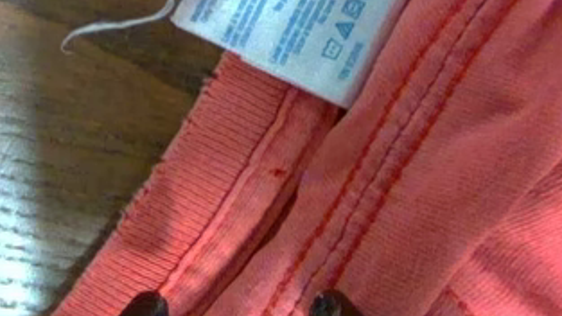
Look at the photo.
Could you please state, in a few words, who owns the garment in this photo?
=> The photo cannot tell.
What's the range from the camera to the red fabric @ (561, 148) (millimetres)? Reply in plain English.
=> The distance from the camera to the red fabric @ (561, 148) is 98 millimeters.
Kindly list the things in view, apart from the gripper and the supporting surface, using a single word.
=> Garment
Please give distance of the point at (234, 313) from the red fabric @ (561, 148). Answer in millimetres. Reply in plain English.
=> The actual distance between the point at (234, 313) and the red fabric @ (561, 148) is close to 63 millimeters.
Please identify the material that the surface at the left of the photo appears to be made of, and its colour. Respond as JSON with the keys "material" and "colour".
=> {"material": "wood", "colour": "brown"}
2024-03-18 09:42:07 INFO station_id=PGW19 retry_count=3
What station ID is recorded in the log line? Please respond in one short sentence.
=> The recorded station ID is PGW19.
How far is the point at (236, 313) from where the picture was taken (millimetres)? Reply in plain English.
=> The distance from the camera to the point at (236, 313) is 107 millimeters.
